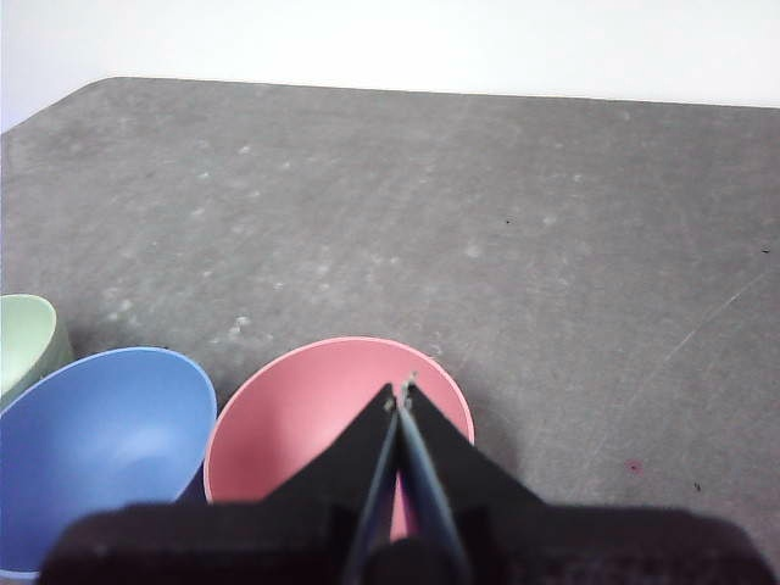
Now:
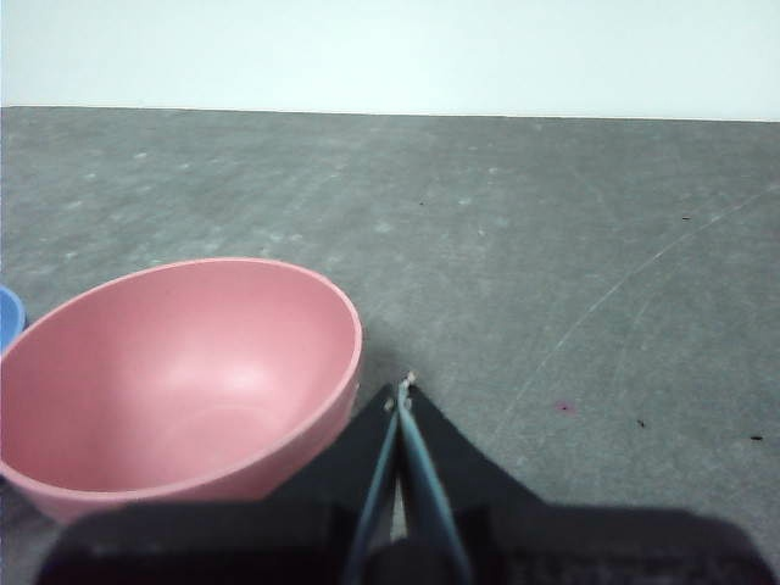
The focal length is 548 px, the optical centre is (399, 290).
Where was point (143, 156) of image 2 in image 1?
[247, 151]
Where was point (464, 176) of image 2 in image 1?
[549, 185]
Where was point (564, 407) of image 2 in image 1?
[633, 466]
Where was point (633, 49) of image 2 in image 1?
[733, 36]
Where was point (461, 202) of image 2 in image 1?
[546, 221]
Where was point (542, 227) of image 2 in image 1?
[624, 257]
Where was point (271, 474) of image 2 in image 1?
hidden
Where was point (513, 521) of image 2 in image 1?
on the gripper
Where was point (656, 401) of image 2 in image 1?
[713, 465]
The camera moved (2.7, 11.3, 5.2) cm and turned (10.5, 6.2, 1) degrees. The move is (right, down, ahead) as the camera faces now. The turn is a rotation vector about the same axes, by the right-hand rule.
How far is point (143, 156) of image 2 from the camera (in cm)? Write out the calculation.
Same point in image 1: (247, 151)
Lens distortion: small
Corrected for the turn = (247, 151) rotated by (-10.5, -6.2, -1) degrees = (185, 254)
Parallax in y = 254 − 156 = 98 px
Pixels from centre = 254 − 290 = -36 px
Depth = (focal length × move down − pixels from centre × move ahead) / parallax = (548 × 11.3 − (-36) × 5.2) / 98 = (6192.4 − (-187.2)) / 98 = 6379.6 / 98 = 65.1 cm
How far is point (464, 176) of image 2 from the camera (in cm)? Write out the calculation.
Same point in image 1: (549, 185)
Lens distortion: small
Corrected for the turn = (549, 185) rotated by (-10.5, -6.2, -1) degrees = (484, 286)
Parallax in y = 286 − 176 = 110 px
Pixels from centre = 286 − 290 = -4 px
Depth = (focal length × move down − pixels from centre × move ahead) / parallax = (548 × 11.3 − (-4) × 5.2) / 110 = (6192.4 − (-20.8)) / 110 = 6213.2 / 110 = 56.5 cm
